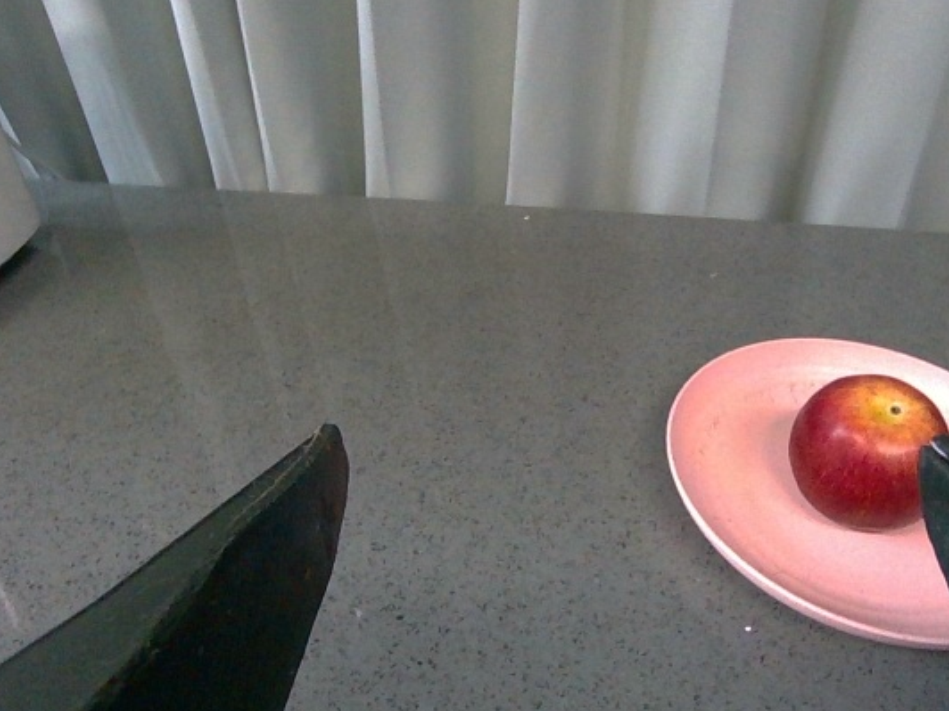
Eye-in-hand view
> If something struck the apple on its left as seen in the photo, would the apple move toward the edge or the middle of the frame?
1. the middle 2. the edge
2
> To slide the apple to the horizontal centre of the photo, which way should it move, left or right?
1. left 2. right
1
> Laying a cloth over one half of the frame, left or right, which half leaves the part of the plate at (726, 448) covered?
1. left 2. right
2
